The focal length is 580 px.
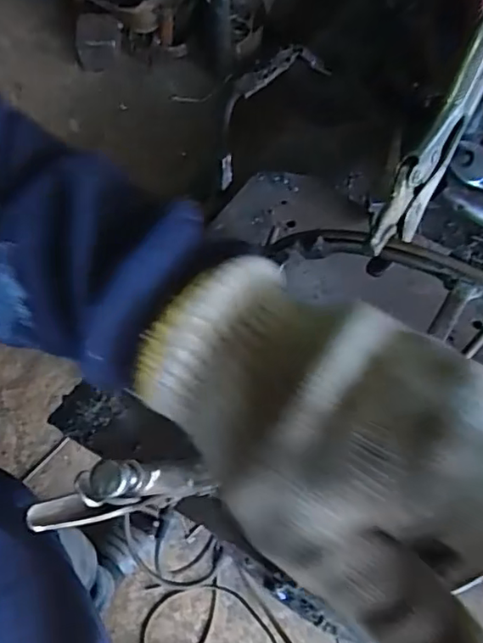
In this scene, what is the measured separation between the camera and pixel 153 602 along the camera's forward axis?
1.115 meters

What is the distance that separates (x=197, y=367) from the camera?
18.1 centimetres

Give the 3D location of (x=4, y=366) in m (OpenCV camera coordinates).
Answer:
(-0.522, 0.101, 1.259)

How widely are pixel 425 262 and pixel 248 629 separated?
100.1 cm

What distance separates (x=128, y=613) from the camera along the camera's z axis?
43.70 inches

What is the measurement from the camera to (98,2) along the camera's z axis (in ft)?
4.862

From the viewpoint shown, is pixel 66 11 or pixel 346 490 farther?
pixel 66 11

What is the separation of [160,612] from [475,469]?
1.109m

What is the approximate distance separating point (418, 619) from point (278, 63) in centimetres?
47.5

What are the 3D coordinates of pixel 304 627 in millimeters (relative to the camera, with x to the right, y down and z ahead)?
(121, 590, 1119)

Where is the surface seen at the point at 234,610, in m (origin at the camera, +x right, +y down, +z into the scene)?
(-0.013, 0.554, 1.109)

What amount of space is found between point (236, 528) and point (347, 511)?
225 mm

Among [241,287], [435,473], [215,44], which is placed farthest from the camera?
[215,44]

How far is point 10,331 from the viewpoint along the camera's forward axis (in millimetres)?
219

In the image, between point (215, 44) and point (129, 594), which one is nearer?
point (129, 594)

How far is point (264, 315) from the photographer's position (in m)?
0.185

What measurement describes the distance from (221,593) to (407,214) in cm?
98.4

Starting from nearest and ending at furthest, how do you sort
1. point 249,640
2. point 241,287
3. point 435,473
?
point 435,473 → point 241,287 → point 249,640

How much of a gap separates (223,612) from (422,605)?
1060 mm

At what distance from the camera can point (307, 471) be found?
16.5 cm

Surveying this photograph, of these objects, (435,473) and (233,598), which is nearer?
(435,473)

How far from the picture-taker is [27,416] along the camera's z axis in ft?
4.021

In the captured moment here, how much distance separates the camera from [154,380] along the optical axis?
0.187m
